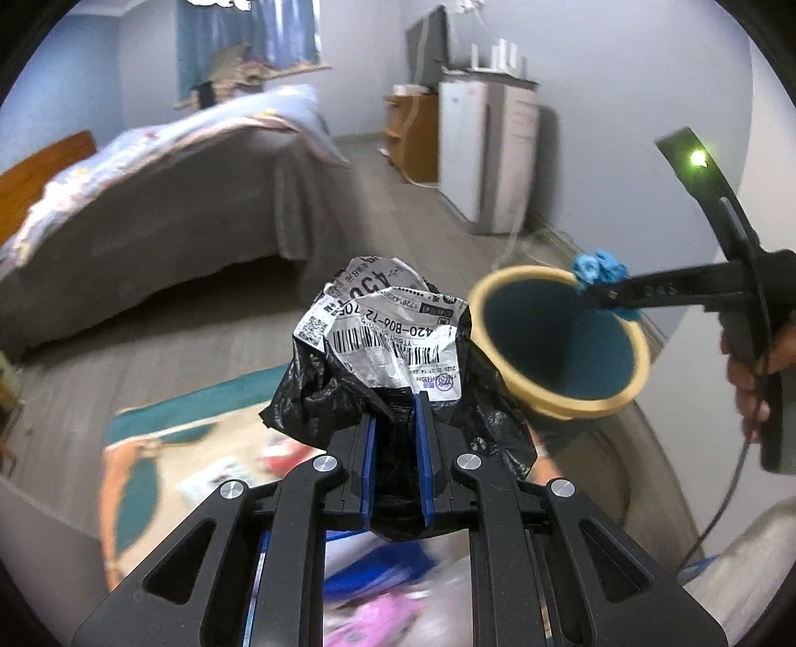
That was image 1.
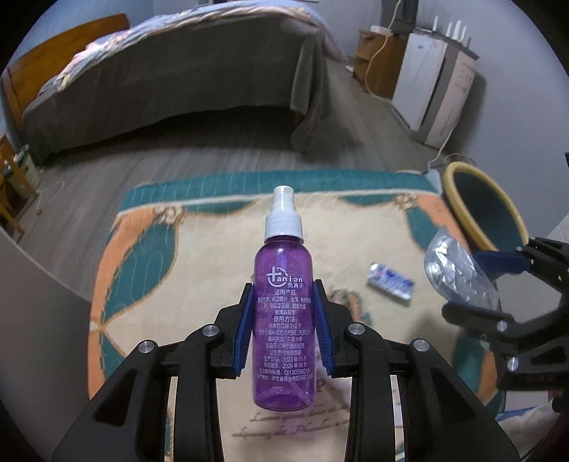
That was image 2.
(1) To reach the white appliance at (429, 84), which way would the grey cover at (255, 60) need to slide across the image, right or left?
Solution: right
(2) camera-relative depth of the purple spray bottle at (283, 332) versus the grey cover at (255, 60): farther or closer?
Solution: closer
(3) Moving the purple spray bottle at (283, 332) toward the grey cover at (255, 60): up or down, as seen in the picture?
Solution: up
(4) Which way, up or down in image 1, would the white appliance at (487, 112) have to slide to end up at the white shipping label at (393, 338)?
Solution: down
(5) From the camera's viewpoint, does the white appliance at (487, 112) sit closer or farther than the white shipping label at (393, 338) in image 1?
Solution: farther
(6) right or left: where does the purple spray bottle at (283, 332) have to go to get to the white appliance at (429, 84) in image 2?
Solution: right
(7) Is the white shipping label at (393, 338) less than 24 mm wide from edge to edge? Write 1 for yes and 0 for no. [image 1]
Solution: 0
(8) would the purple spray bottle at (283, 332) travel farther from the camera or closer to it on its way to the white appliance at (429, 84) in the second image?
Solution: farther
